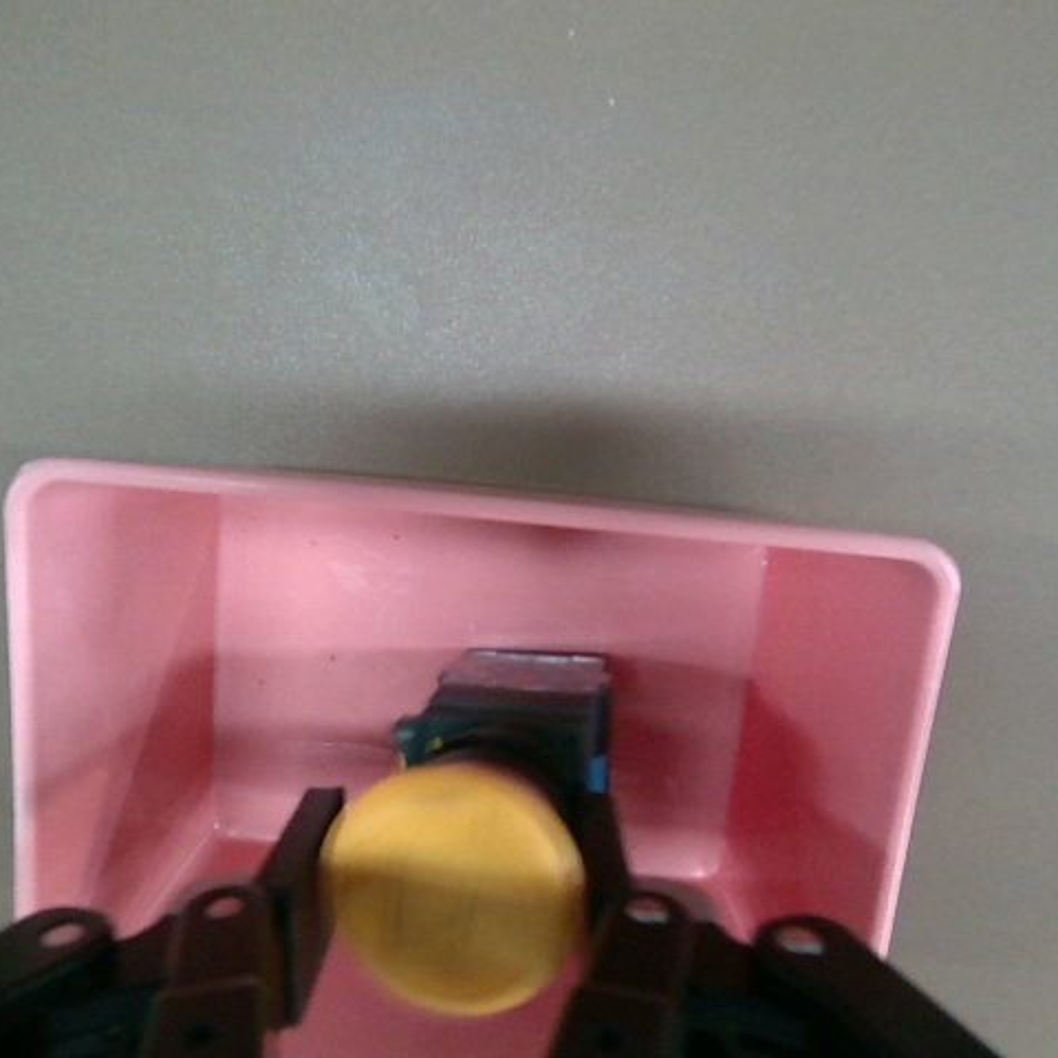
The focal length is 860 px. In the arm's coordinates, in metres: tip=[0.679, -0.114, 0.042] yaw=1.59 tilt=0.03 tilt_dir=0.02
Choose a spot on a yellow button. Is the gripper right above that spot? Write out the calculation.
Yellow button: at (459, 884)
Going straight down, the gripper lands at: (463, 842)
Error right in the picture: about 0.002 m
Error up in the picture: about 0.017 m (measured in the arm's xy plane; from this camera angle, the point appears below the landing spot)
Picture right, in the arm's axes = (cos(yaw), sin(yaw)) = (cos(1.59), sin(1.59)) = (-0.019, 1.000)
Picture up, in the arm's axes = (-sin(yaw), cos(yaw)) = (-1.000, -0.019)
Move = error right * picture right + error up * picture up = 0.002 * (-0.019, 1.000) + 0.017 * (-1.000, -0.019) = (-0.017, 0.002) m
Goal = tip + move = (0.679, -0.114) + (-0.017, 0.002) = (0.662, -0.112) m
Length of the move = sqrt((-0.017)^2 + 0.002^2) = 0.017 m
Lined up (within 0.02 m)? 0.017 < 0.02, so yes
